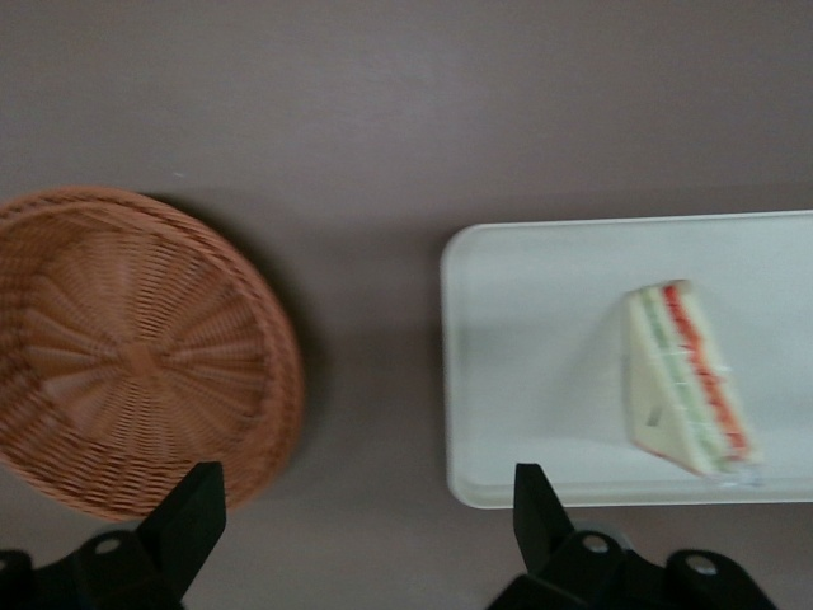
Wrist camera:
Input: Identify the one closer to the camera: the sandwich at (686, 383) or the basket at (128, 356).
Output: sandwich
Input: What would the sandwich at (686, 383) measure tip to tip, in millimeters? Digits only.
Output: 149
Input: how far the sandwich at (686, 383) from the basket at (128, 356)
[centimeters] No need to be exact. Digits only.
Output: 45
